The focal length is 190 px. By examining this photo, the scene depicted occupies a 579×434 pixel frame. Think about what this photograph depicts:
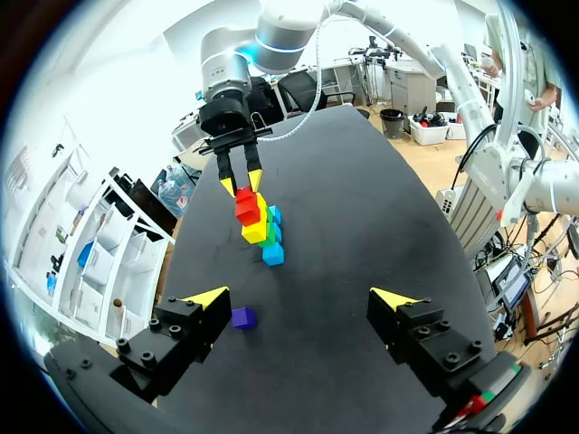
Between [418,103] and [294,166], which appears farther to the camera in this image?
[418,103]

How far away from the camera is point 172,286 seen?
39.0 cm

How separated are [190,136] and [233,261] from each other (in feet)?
10.90

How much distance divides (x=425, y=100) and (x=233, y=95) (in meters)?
2.10

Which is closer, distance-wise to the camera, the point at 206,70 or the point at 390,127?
the point at 206,70

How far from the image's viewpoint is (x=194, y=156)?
60.31 inches

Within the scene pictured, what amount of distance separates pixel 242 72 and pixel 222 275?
1.322 ft

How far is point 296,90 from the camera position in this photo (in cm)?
125.9

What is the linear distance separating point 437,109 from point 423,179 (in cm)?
113.9

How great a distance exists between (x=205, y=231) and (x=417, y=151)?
1.88 metres

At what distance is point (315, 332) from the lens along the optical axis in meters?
0.26

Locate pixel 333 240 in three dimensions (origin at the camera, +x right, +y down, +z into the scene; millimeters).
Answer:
(65, 35, 348)

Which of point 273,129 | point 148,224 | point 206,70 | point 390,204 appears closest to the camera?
point 206,70

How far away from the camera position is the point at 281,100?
6.975 feet

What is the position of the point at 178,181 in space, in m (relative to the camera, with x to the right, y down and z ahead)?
(-1.415, -0.470, 1.905)

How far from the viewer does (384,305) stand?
0.09 m

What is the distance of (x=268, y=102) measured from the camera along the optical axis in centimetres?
177.8

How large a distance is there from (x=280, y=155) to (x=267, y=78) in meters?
2.48

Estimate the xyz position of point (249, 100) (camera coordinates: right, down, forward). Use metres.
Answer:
(-0.518, -1.273, 1.681)

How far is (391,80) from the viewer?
149.1 cm

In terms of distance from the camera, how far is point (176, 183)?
74.48 inches

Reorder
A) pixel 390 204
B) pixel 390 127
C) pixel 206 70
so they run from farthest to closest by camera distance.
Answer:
pixel 390 127 > pixel 390 204 > pixel 206 70
